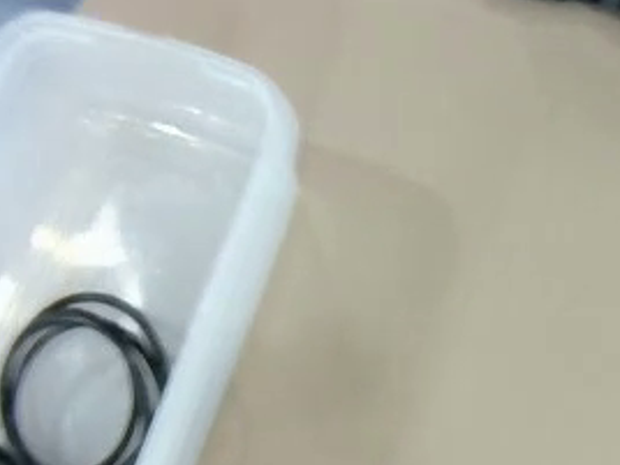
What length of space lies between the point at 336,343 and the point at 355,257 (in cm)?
5.4

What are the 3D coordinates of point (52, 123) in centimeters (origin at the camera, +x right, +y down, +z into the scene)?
(-17.5, -7.4, 54.7)

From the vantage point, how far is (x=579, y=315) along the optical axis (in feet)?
1.566

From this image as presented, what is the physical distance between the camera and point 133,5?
1.991ft

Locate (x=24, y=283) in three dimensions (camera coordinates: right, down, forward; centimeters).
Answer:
(-19.6, 3.2, 55.2)

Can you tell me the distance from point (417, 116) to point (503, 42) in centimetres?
7.6

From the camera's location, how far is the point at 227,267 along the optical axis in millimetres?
421

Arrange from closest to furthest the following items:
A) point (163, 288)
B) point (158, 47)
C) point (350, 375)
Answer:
1. point (158, 47)
2. point (350, 375)
3. point (163, 288)

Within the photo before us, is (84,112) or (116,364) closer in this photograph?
(116,364)

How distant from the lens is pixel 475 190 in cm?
51.1

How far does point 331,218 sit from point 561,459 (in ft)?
0.667

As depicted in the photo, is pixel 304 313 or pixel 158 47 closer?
pixel 158 47

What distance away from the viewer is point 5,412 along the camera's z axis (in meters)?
0.514

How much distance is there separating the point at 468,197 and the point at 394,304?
0.080 metres

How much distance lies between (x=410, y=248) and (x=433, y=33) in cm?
14.8

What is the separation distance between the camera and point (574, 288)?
482 mm

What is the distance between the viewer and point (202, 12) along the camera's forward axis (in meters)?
0.590

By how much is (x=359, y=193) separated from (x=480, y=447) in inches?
6.84

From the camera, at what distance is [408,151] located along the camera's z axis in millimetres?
527

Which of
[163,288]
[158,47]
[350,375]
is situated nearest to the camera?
[158,47]

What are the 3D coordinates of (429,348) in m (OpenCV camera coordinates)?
(0.070, 0.069, 0.493)

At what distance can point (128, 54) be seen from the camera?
0.470 metres
